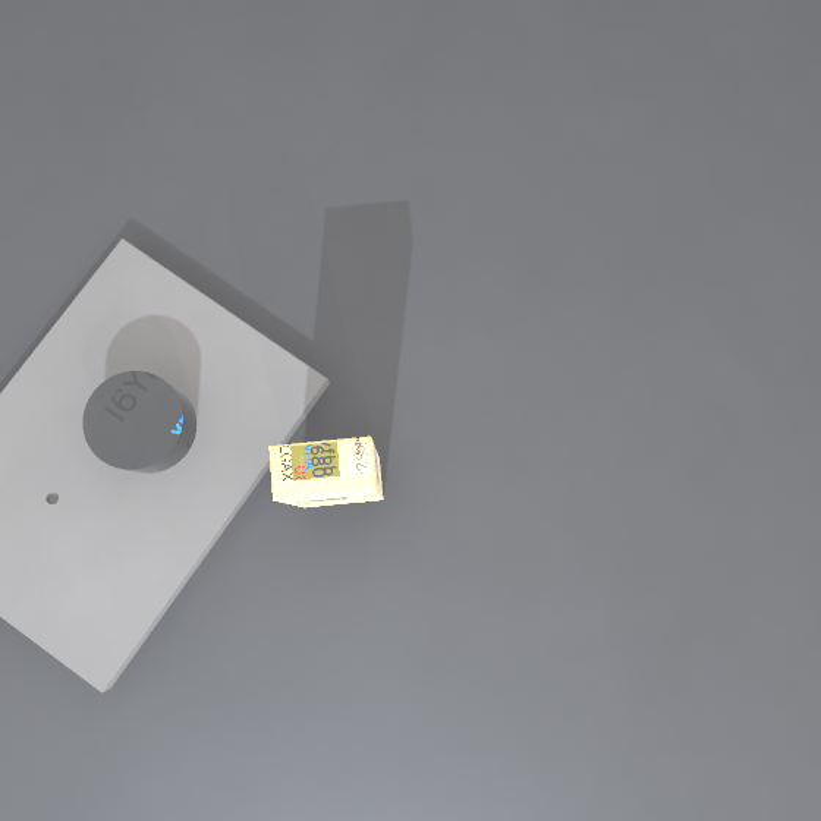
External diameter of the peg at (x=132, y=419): 4 cm
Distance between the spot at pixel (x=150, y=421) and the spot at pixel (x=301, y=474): 9 cm
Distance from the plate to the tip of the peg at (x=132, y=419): 2 cm
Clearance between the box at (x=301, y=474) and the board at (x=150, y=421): 1 cm
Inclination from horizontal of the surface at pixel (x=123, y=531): 0 degrees
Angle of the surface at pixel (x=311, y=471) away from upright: 90 degrees
